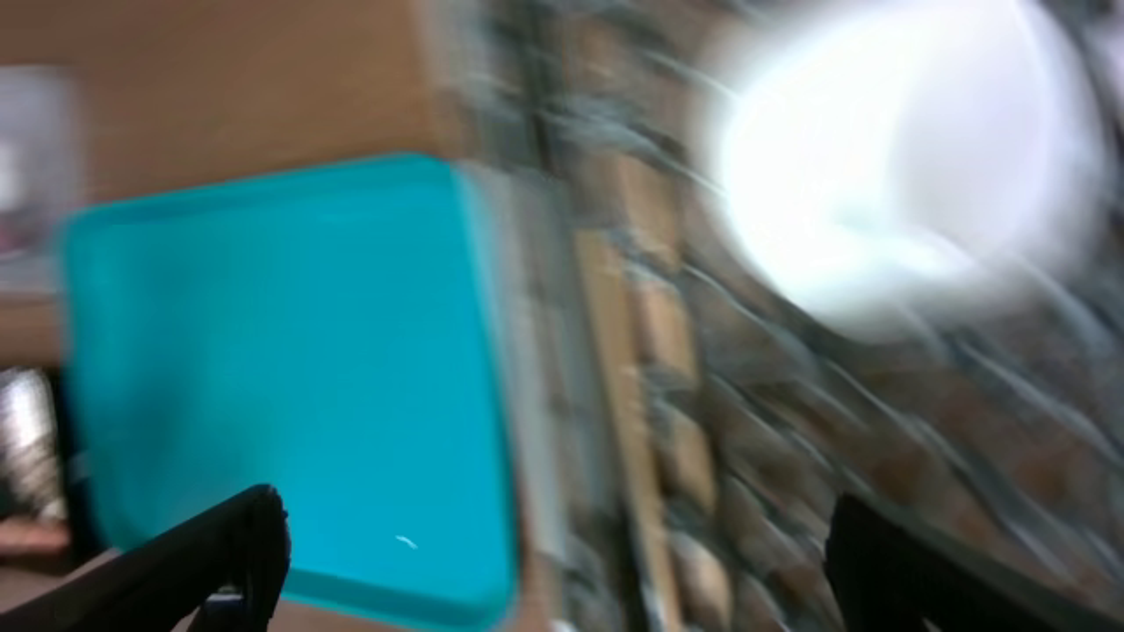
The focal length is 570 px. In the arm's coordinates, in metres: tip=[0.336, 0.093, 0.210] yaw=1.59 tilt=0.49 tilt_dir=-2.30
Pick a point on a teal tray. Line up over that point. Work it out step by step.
Teal tray: at (283, 359)
Going straight down, the gripper lands at: (710, 346)
Error right in the picture ≈ -0.302 m
Error up in the picture ≈ -0.031 m
Picture right, in the arm's axes = (cos(yaw), sin(yaw)) = (cos(1.59), sin(1.59)) = (-0.019, 1.000)
Picture up, in the arm's axes = (-sin(yaw), cos(yaw)) = (-1.000, -0.019)
Move = error right × picture right + error up × picture up = -0.302 × (-0.019, 1.000) + (-0.031) × (-1.000, -0.019) = (0.037, -0.301) m
Target = tip + move = (0.336, 0.093) + (0.037, -0.301) = (0.373, -0.208) m
Distance to move = √(0.037² + (-0.301)²) = 0.303 m
Lined up before the move (within 0.02 m)? 0.303 ≥ 0.02, so no
